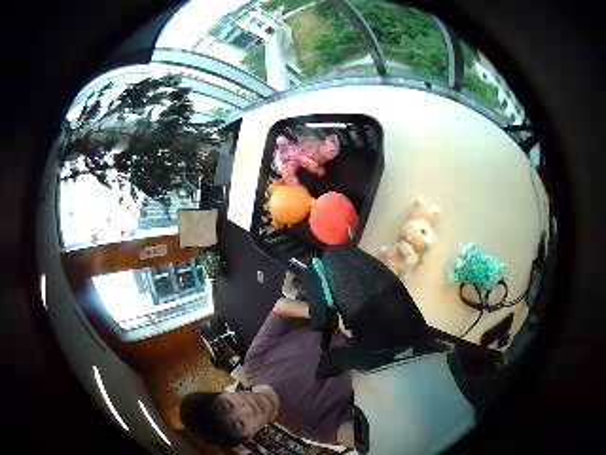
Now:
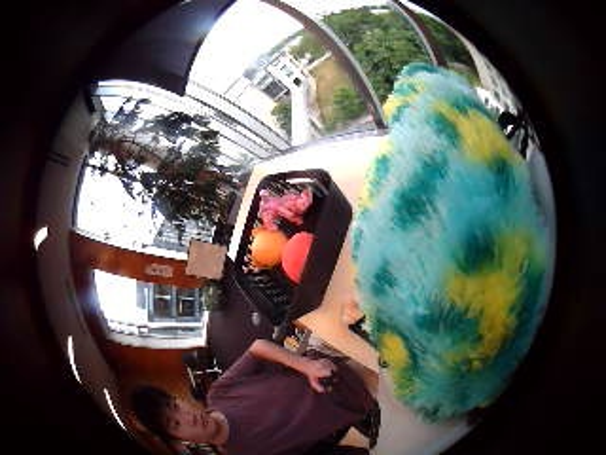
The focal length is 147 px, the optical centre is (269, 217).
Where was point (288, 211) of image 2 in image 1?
[312, 161]
